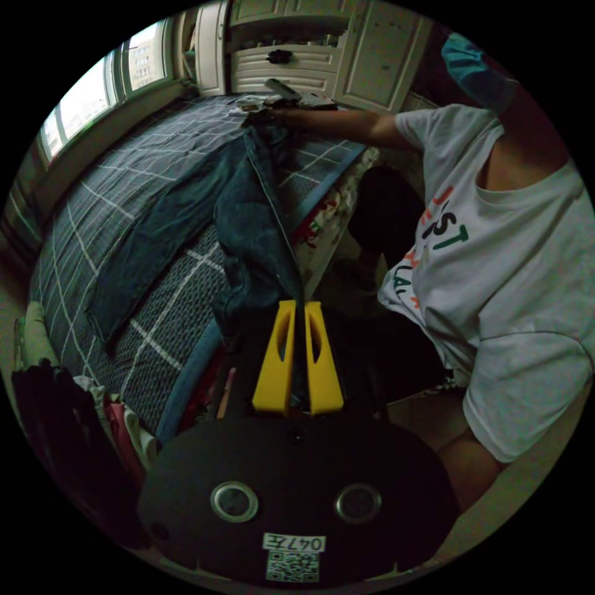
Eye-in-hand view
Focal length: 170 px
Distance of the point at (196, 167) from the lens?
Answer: 549 mm
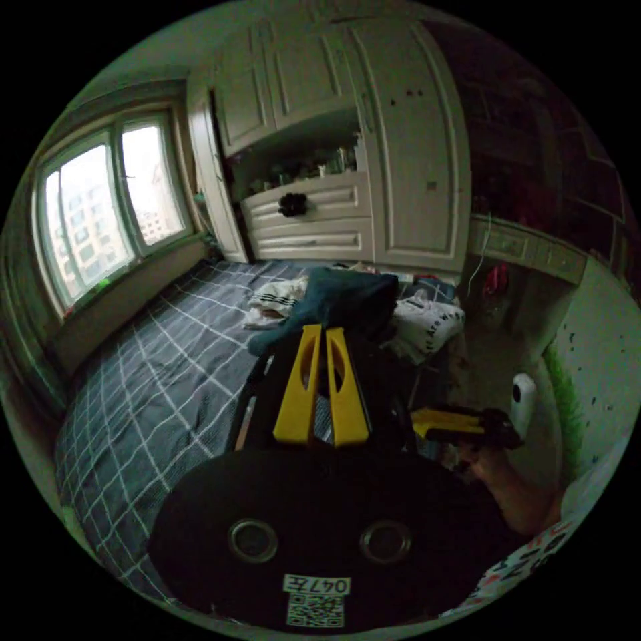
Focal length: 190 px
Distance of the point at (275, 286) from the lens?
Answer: 1182 mm
